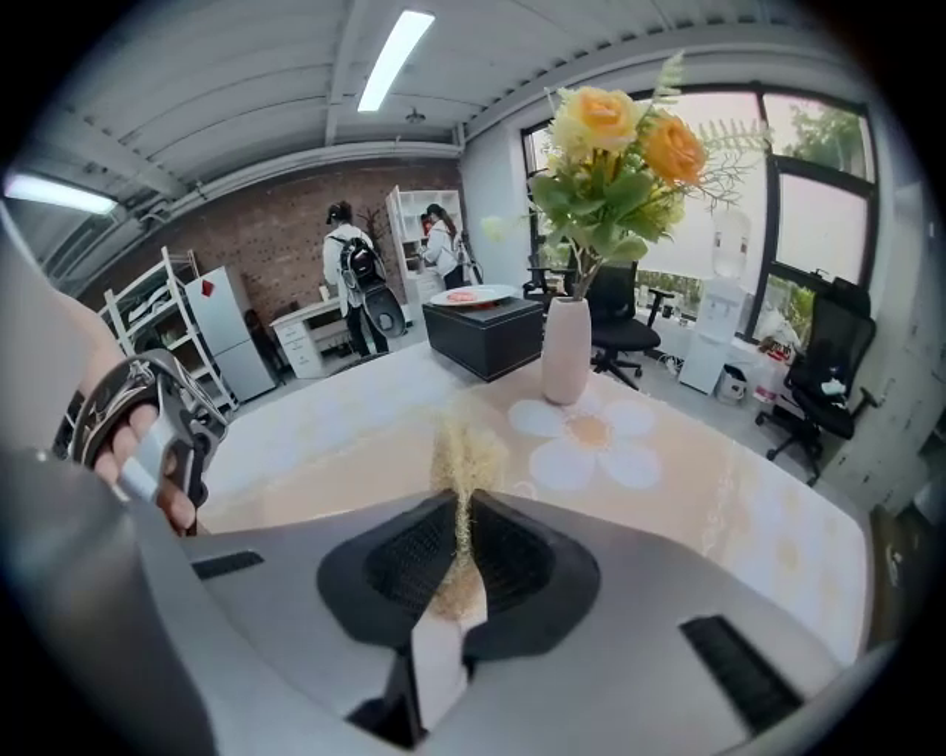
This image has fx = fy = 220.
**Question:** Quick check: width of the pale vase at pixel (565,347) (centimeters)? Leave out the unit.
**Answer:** 5.3

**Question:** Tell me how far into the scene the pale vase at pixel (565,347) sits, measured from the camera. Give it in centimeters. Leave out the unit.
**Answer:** 22.9

